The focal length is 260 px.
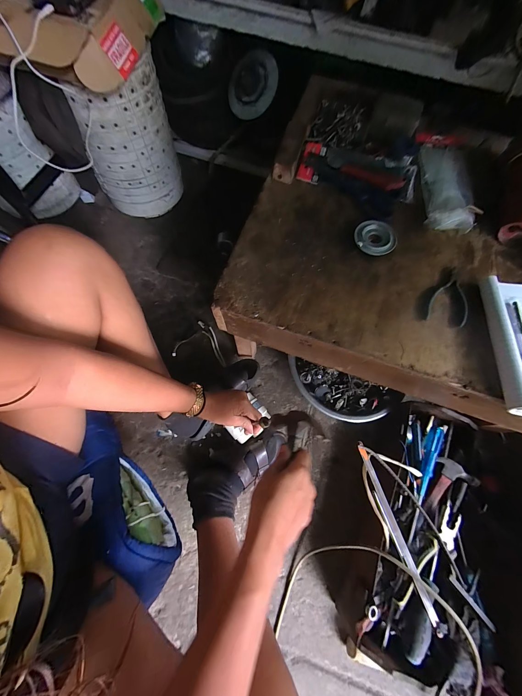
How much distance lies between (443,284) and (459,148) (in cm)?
35.7

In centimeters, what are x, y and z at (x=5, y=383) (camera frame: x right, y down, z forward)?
(-23.0, 3.2, 23.5)

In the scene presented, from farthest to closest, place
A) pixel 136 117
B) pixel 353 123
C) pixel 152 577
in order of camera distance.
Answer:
pixel 136 117 → pixel 353 123 → pixel 152 577

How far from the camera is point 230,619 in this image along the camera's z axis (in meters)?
0.234

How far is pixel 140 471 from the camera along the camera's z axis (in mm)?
505

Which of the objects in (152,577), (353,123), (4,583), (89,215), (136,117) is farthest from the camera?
(89,215)

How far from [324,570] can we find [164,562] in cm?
36.7

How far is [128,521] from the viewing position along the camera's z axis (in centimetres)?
40.3

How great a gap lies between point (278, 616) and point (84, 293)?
28.15 inches

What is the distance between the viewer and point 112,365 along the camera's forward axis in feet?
1.140

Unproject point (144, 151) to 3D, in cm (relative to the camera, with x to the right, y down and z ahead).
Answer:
(-30.0, -50.5, 67.2)

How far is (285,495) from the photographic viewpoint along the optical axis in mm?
307

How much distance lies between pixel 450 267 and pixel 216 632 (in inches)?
22.92

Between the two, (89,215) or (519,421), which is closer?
(519,421)

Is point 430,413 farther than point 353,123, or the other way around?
point 430,413

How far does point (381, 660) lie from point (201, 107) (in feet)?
4.420

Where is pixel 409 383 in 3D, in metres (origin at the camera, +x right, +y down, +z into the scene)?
(0.253, 0.061, 0.444)

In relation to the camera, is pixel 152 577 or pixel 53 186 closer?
pixel 152 577

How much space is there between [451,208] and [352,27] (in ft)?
1.483

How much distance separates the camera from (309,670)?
52.3cm

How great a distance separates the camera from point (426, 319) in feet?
1.389

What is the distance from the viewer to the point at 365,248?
0.457 meters

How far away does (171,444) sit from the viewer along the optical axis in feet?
2.175
